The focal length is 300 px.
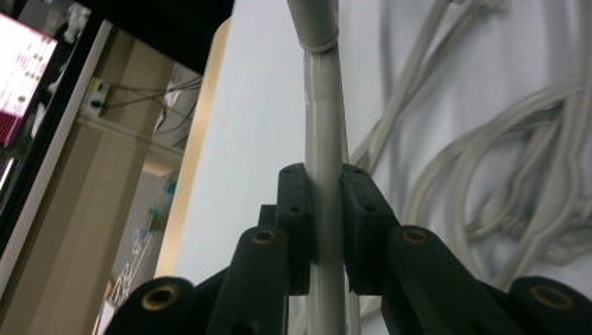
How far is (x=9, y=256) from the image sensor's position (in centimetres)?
115.5

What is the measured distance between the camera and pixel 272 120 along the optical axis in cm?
34.4

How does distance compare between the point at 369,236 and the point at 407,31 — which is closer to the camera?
the point at 369,236

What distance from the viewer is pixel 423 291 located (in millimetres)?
54

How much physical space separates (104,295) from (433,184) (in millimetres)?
1623

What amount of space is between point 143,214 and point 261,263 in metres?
2.409

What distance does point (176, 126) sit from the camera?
7.191 feet

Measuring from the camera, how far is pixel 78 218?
134.4 centimetres

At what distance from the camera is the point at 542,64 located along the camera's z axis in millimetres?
179

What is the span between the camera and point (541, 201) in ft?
0.518

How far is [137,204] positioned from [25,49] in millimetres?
1183

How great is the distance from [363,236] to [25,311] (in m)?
1.639

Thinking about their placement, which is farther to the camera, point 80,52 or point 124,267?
point 124,267

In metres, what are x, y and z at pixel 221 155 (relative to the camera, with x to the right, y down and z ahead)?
(-0.099, -0.016, 0.400)

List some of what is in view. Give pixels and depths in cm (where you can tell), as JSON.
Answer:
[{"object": "white table", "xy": [257, 140], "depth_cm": 35.4}, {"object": "hanger", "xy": [321, 126]}]

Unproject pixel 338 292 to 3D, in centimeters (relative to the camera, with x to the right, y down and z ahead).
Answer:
(1.2, 3.6, 8.7)

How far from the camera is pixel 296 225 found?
0.252ft

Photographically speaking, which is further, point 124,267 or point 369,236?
point 124,267
